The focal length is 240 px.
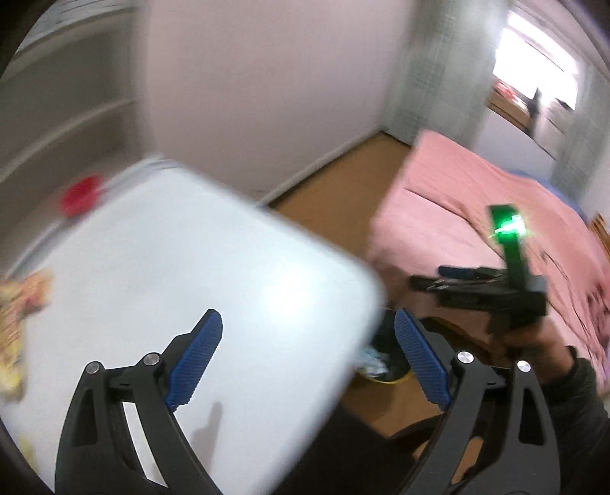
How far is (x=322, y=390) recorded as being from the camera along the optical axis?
0.159 meters

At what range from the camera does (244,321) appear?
0.621 feet

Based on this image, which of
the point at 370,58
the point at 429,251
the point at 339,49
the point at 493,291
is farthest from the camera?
the point at 370,58

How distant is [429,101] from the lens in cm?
193.5

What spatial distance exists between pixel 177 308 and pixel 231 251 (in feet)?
0.270

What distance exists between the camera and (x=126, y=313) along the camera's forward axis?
0.166 meters

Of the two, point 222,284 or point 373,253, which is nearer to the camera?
point 222,284

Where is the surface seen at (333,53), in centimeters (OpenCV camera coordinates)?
(14.4, -100.8, 90.5)

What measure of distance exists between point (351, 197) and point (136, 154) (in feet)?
4.234

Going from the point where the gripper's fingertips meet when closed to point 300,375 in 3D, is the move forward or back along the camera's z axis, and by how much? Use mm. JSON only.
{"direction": "forward", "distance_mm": 35}

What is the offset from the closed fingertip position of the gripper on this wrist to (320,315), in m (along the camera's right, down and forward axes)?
(0.013, 0.027, 0.075)

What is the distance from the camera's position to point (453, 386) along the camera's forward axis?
0.181 ft

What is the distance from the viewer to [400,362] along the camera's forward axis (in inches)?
27.11

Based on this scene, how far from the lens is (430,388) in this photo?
0.064 metres

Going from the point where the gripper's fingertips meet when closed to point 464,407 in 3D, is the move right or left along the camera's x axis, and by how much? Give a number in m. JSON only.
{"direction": "right", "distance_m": 0.045}

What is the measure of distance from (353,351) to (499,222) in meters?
0.185

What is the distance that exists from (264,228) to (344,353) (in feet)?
0.531

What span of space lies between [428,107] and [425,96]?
13.8 cm

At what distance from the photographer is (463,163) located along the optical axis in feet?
4.273

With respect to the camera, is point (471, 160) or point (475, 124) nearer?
point (471, 160)

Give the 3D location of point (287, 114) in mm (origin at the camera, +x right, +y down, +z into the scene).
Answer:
(-83, -591, 925)

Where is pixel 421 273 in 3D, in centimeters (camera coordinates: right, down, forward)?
(31.8, 7.2, 59.2)

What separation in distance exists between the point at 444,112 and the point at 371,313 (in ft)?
8.932

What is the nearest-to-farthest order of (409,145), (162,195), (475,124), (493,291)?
(493,291)
(162,195)
(475,124)
(409,145)

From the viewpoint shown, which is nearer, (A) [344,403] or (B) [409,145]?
(A) [344,403]

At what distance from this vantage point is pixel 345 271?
243 mm

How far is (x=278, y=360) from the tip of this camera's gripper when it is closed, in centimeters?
7.3
